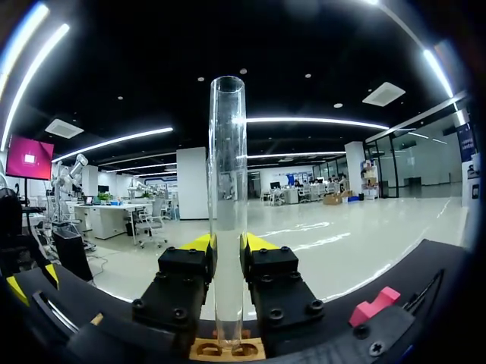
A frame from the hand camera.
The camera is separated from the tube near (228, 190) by 9.8 centimetres.
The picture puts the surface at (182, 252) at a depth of 8.6 centimetres.
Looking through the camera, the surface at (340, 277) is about 116.5 centimetres away.
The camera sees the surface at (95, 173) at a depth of 493.6 centimetres.
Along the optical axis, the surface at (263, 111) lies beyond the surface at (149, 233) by 94.7 centimetres.
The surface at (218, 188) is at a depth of 9.9 centimetres.
